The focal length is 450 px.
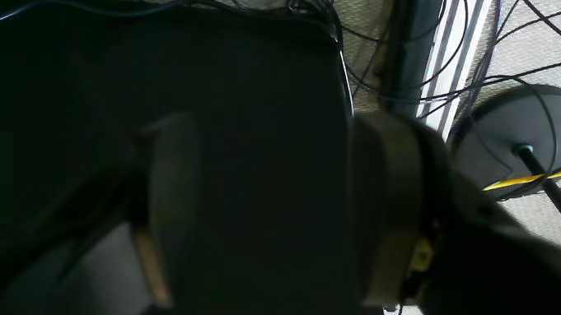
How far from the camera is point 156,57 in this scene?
0.508 m

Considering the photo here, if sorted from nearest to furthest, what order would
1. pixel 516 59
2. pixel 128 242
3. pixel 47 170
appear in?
1. pixel 128 242
2. pixel 47 170
3. pixel 516 59

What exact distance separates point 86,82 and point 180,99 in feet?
0.319

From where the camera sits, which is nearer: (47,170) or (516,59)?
(47,170)

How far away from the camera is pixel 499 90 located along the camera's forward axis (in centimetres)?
72.2

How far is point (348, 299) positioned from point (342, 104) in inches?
9.02

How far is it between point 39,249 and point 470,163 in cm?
81.2

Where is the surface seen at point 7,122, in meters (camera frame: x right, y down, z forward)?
(-0.236, -0.030, 0.391)

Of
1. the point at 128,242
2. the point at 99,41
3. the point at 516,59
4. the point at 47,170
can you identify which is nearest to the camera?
the point at 128,242

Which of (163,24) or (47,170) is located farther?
(163,24)

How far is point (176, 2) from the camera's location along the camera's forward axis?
2.091 feet

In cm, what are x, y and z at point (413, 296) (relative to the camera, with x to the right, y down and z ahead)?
(2.9, 3.1, 9.7)

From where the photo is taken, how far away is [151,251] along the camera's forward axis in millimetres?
91

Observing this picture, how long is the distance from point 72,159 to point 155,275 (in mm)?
303

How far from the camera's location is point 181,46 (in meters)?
0.536

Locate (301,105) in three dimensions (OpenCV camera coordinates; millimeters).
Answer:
(22, -51, 448)

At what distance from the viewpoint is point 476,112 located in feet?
2.415

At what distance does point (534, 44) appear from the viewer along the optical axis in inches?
26.80

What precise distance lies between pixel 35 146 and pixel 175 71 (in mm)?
169

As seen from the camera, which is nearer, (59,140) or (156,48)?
(59,140)

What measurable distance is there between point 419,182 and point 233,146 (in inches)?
12.22

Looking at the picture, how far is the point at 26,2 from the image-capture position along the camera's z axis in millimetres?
563

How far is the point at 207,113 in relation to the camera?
43.0 cm
